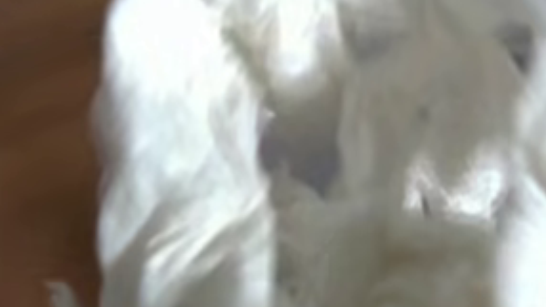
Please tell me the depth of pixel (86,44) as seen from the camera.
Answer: ~38.3 cm
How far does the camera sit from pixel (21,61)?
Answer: ~37.3 cm
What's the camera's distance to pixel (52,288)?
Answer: ~32.9 cm
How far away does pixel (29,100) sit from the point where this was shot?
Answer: ~36.5 cm
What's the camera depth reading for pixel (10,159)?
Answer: ~35.2 cm
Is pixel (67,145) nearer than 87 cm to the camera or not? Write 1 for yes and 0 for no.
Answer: 1
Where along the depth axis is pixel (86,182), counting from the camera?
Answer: ~35.2 cm
